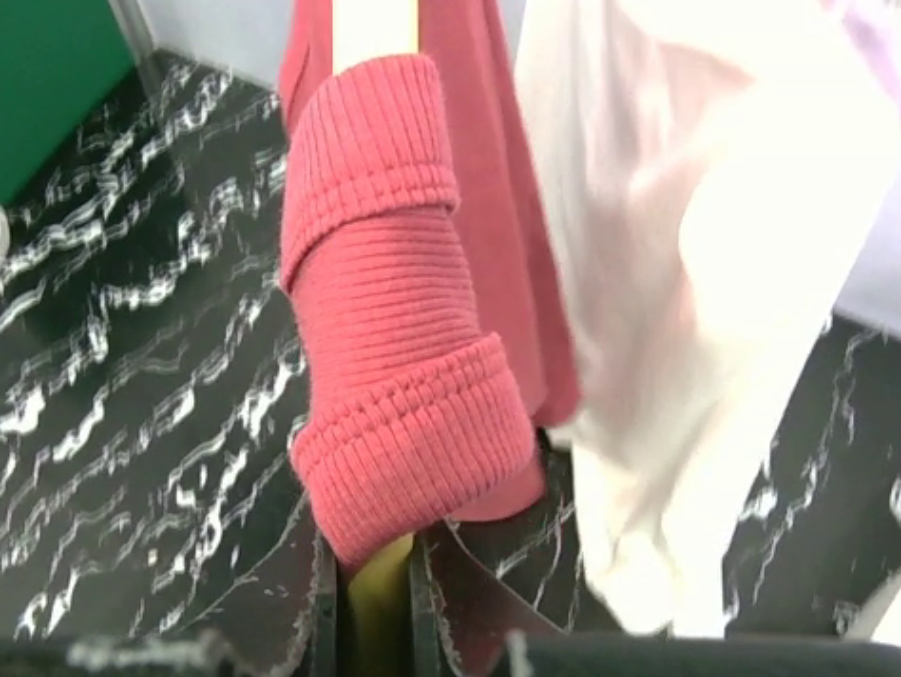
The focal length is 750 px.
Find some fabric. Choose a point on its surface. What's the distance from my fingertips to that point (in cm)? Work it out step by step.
Where the fingertips would meet: pixel (376, 504), depth ≈ 14.9 cm
Fabric: pixel (419, 426), depth ≈ 9.4 cm
Ahead = object depth - fingertip depth = 9.4 - 14.9 = -5.5 cm
Right of the fingertips ≈ 0.6 cm
Down from the fingertips ≈ -1.7 cm
Total distance = √(ahead² + right² + down²) = √((-5.5)² + 0.6² + (-1.7)²) = 5.8 cm
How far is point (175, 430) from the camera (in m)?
0.573
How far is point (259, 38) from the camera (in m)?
0.725
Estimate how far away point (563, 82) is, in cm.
39.2
